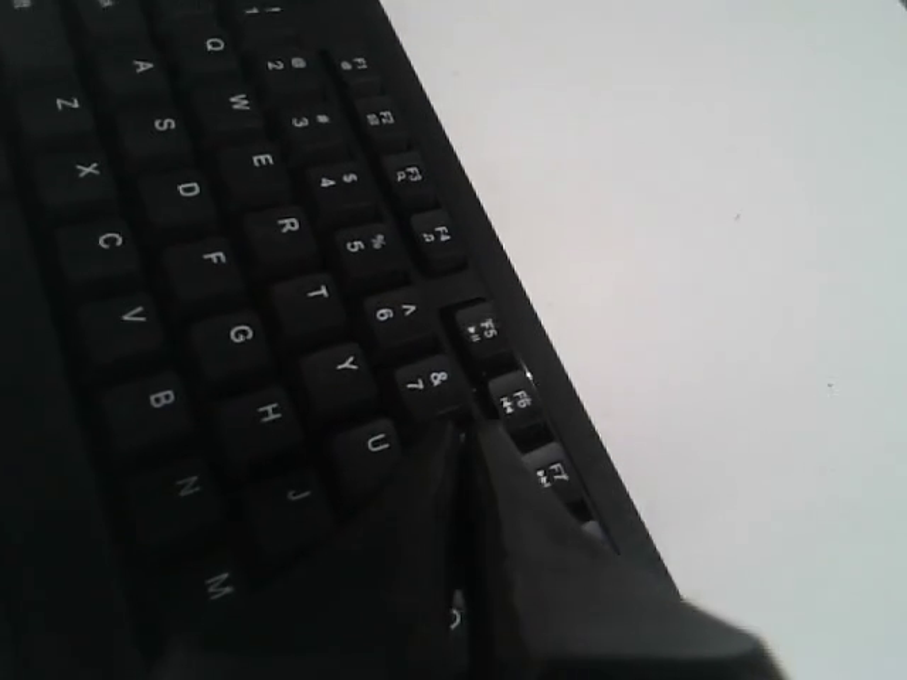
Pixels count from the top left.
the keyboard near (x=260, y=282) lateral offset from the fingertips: 4.5 cm to the left
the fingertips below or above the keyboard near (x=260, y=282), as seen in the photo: below
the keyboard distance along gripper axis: 5.3 cm
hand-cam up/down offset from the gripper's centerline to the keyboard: 2.4 cm up
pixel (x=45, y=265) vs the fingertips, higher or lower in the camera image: higher
